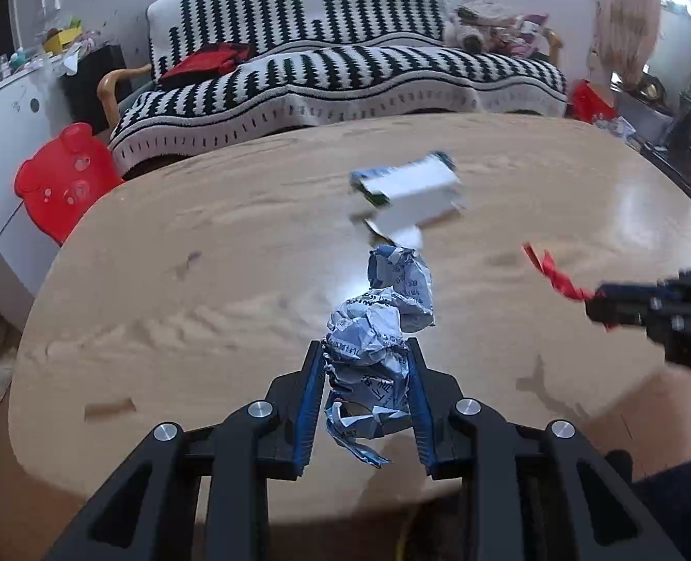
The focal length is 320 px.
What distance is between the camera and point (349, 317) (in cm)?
11.8

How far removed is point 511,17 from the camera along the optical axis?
80.9 cm

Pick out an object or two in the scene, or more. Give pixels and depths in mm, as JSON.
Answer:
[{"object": "table", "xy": [177, 297], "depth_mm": 281}, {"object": "crumpled wrapper", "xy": [378, 343], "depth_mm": 104}]

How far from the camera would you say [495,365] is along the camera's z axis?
21.0cm

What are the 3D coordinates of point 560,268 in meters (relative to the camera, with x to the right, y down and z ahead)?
(0.212, -0.011, 0.262)

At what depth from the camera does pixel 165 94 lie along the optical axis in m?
0.77

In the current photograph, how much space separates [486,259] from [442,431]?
0.783 feet

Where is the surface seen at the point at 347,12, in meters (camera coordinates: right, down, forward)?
(-0.006, -1.129, 0.986)

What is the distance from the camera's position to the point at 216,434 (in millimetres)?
70

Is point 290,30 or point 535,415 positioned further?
point 290,30

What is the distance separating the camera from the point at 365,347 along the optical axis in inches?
4.06

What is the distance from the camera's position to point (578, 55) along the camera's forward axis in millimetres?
1326

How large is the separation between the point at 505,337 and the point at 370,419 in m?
0.17

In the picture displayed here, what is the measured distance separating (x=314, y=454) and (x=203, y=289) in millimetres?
186

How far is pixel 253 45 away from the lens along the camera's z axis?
99.8cm

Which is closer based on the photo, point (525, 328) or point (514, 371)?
point (514, 371)

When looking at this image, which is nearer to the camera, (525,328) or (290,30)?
(525,328)

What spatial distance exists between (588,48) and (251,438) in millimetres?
2687
